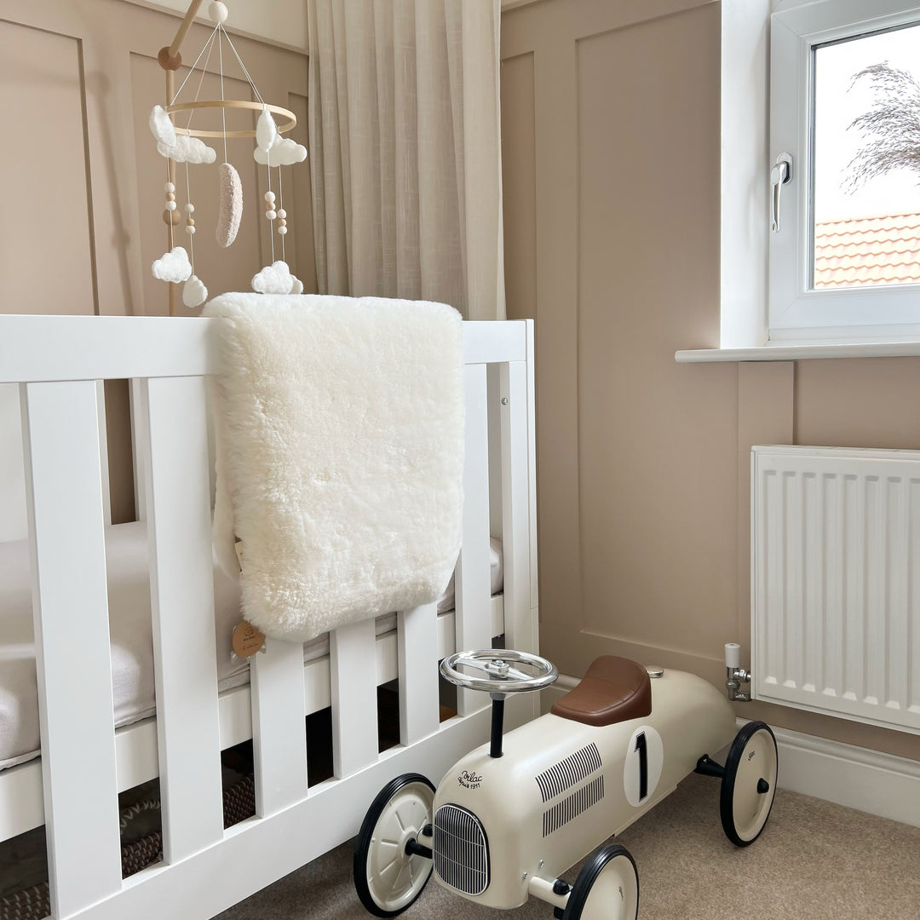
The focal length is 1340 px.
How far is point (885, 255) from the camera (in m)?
1.956
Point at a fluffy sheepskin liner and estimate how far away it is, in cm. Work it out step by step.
Location: (337, 453)
Opposite edges: (332, 296), (337, 624)
Apparent size = √((337 - 332)² + (624 - 296)²) = 328 px
Actual size ≈ 37.3 cm
Distance = focal length × actual size / apparent size = 1340 × 37.3 / 328 = 152.4 cm
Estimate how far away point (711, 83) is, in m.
1.952
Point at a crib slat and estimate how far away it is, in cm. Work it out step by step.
Location: (182, 617)
Opposite edges: (175, 377), (193, 852)
Apparent size = √((193 - 175)² + (852 - 377)²) = 475 px
Actual size ≈ 50.9 cm
Distance = focal length × actual size / apparent size = 1340 × 50.9 / 475 = 143.6 cm
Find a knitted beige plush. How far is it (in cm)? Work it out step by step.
Location: (229, 205)
Opposite edges: (225, 249), (230, 164)
Apparent size = √((230 - 225)² + (249 - 164)²) = 85 px
Actual size ≈ 10.8 cm
Distance = focal length × actual size / apparent size = 1340 × 10.8 / 85 = 170.3 cm
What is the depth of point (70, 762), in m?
1.357
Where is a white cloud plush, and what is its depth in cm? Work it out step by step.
Location: (187, 150)
Opposite edges: (157, 146), (216, 153)
Apparent size = √((216 - 157)² + (153 - 146)²) = 59 px
Actual size ≈ 7.9 cm
Distance = focal length × actual size / apparent size = 1340 × 7.9 / 59 = 179.4 cm
